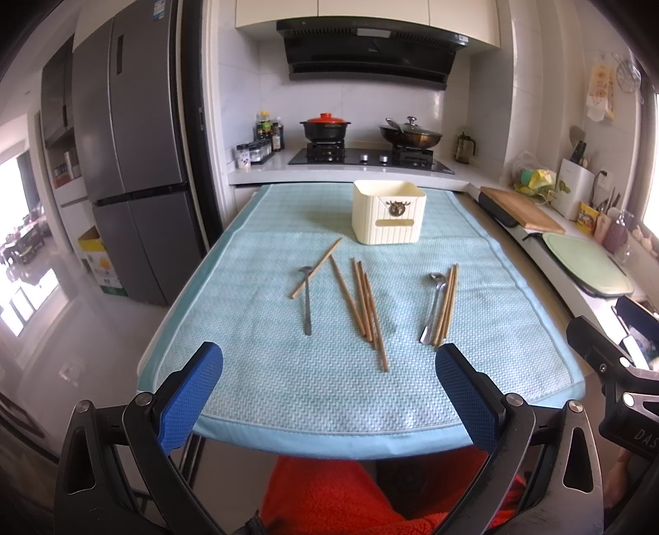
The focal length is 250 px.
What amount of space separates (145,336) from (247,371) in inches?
55.12

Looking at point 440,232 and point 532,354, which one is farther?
point 440,232

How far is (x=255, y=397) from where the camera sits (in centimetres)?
30.6

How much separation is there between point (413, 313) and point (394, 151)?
1.067m

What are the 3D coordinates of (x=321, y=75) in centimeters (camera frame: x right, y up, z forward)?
(-3.3, 108.5, 109.2)

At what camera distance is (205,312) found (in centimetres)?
43.2

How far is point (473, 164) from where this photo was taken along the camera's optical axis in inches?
48.81

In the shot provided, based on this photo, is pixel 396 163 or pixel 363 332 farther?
pixel 396 163

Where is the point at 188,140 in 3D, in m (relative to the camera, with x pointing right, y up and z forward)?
(-0.570, 0.545, 0.827)

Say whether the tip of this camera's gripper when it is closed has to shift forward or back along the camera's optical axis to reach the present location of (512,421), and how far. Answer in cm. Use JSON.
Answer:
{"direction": "back", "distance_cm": 7.7}

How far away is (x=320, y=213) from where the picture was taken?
765mm

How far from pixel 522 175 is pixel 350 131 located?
1001mm

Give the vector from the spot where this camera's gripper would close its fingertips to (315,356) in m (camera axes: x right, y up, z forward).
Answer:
(-0.019, -0.089, 0.233)

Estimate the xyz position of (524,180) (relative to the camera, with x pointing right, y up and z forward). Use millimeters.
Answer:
(887, 418, 839)

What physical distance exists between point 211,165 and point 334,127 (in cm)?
59.5

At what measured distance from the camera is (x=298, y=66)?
3.438ft

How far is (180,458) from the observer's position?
2.482 ft

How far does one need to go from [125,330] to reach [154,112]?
1.349m

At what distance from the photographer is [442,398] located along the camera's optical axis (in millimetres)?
295

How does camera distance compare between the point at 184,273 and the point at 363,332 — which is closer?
the point at 363,332

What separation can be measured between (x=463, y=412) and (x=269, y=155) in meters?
1.350

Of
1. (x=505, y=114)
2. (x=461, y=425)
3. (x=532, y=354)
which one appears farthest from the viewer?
(x=505, y=114)

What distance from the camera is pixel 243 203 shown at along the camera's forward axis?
1.081 m

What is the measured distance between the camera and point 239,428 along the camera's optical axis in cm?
27.3

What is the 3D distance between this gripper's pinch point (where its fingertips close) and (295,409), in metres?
0.223

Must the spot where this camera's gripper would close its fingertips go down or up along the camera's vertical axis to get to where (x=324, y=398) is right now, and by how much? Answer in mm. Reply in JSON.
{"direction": "down", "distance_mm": 131}

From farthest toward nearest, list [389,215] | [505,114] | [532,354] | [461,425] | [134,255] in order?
[134,255], [505,114], [389,215], [532,354], [461,425]
